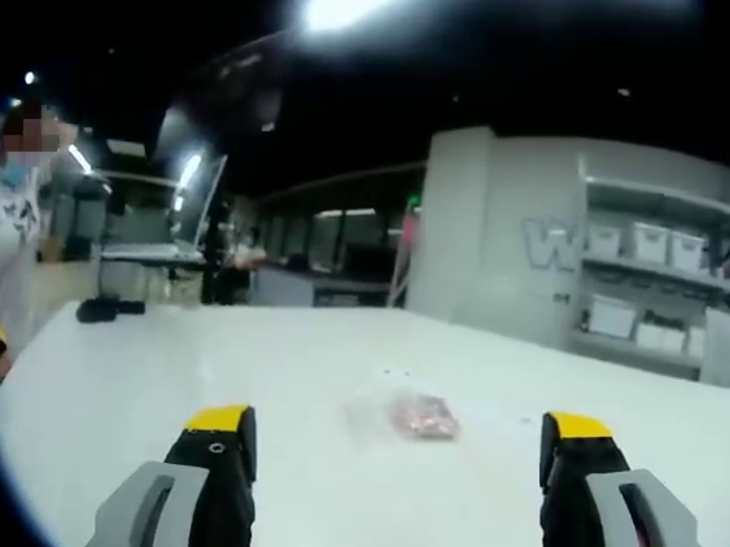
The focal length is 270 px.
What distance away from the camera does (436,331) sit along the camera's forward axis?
84.4 centimetres

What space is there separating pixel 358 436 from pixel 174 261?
0.55 metres

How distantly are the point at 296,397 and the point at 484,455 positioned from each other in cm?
22.5

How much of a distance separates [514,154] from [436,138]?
933 mm

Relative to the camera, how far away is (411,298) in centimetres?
283.7

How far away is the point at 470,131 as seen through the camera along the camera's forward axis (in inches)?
101.67

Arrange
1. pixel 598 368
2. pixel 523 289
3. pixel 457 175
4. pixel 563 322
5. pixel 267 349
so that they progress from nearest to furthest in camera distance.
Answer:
pixel 267 349, pixel 598 368, pixel 563 322, pixel 523 289, pixel 457 175

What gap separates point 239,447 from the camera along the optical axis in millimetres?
72

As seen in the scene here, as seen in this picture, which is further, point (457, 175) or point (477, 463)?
point (457, 175)

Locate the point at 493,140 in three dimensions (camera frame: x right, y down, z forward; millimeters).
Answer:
(1341, -1460, 2474)

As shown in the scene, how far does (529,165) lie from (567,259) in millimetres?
1039

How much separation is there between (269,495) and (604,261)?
2154mm

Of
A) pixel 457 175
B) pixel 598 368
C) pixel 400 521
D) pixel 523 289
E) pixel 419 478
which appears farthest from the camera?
pixel 457 175

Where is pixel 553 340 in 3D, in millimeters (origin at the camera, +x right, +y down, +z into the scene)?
(1648, 578, 1956)

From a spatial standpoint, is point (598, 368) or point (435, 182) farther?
point (435, 182)

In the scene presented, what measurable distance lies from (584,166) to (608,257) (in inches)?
27.56

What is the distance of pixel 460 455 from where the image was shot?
8.55 inches

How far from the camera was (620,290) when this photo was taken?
1.58 meters

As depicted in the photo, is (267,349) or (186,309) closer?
(267,349)

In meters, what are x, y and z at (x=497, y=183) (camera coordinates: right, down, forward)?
(1.337, -0.949, 2.483)

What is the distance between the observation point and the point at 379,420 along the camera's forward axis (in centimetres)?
27.8

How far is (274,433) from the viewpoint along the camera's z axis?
22.0cm

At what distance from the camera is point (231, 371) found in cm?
33.0
